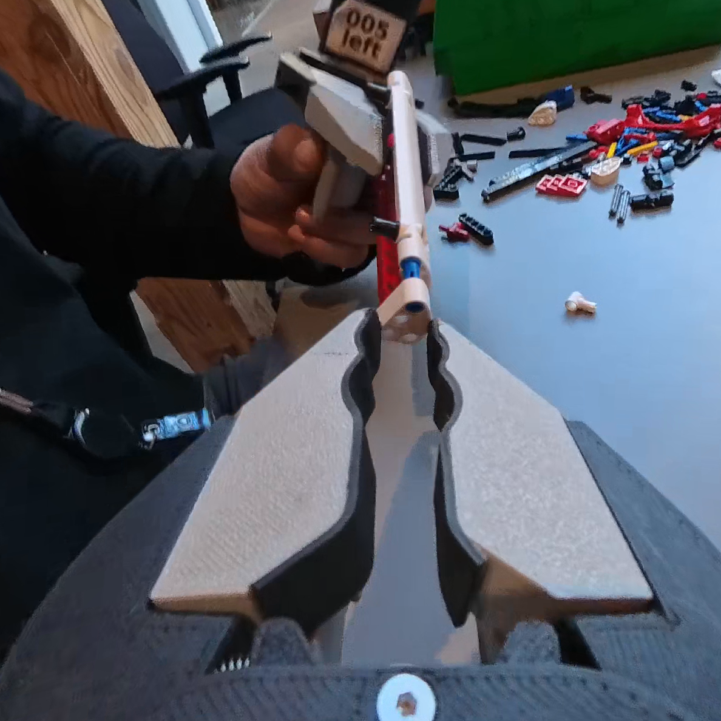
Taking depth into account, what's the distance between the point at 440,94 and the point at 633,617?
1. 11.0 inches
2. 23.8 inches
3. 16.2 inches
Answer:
2
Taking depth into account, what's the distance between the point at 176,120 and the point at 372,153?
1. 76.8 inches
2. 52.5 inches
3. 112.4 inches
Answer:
2
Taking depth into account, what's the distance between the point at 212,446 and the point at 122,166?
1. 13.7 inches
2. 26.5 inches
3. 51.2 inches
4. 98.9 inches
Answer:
1
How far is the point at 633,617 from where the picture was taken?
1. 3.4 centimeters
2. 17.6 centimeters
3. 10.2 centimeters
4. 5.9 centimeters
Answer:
4
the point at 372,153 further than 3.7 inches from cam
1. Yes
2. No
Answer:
1
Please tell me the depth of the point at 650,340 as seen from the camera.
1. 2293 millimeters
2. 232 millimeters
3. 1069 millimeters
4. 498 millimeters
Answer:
2
